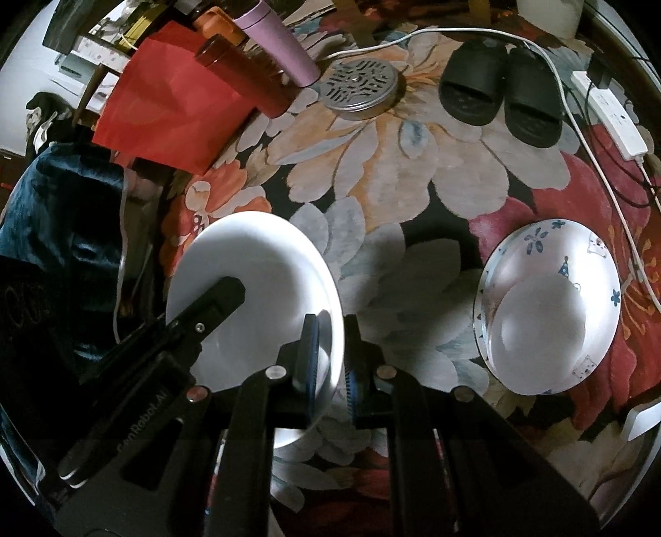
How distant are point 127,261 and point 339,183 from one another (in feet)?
2.060

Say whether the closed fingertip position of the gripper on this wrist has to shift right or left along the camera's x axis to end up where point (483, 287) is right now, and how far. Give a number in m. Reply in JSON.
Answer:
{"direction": "right", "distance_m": 0.165}

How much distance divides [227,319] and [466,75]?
42.0 centimetres

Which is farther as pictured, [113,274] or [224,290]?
[113,274]

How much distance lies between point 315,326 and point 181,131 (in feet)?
1.675

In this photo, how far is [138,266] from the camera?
1.969 feet

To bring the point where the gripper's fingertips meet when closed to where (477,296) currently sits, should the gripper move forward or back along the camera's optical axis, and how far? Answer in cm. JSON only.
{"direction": "forward", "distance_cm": 10.7}

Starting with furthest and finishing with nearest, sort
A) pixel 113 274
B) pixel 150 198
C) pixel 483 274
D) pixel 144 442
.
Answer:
pixel 150 198 > pixel 113 274 > pixel 483 274 > pixel 144 442

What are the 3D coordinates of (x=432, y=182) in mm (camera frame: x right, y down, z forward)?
(143, -108, 308)

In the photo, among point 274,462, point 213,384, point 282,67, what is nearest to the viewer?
point 213,384

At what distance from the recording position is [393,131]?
342 mm

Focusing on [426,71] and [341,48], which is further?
[341,48]

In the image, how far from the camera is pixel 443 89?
29.0 cm

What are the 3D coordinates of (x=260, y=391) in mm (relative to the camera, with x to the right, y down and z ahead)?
(-20, 40, 69)

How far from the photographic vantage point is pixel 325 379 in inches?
3.25

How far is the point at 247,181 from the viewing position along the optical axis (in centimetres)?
46.4

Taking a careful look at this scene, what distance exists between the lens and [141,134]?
13.77 inches

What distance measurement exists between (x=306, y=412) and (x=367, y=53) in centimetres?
57.9

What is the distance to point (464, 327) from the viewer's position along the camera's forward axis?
26.7 cm

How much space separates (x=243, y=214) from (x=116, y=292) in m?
0.564

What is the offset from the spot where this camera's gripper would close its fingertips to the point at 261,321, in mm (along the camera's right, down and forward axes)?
(-39, -2, 12)

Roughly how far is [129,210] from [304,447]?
71.8 cm

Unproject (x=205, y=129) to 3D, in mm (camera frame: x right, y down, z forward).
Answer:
(-253, -278, 437)

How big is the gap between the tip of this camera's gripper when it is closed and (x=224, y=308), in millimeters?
59

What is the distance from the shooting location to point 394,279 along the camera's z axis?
12.42 inches

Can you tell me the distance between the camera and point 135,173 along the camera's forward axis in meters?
0.546

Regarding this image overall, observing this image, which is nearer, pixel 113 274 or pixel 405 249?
pixel 405 249
